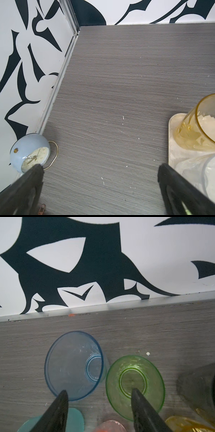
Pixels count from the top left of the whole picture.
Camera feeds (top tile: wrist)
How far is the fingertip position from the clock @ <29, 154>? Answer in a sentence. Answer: The clock @ <29, 154> sits 0.24 metres from the gripper's fingertips.
